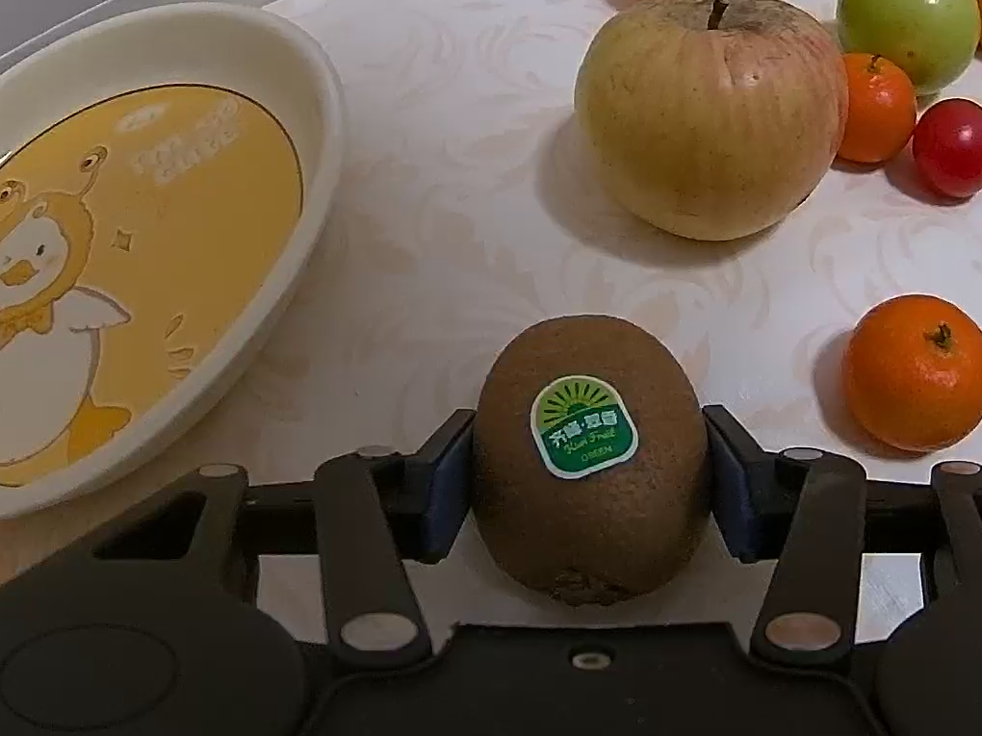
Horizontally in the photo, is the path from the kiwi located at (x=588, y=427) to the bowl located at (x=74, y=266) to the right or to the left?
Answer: left
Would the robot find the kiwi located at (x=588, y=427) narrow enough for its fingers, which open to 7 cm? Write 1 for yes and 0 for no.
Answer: 1
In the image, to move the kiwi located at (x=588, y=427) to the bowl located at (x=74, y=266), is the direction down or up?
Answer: up
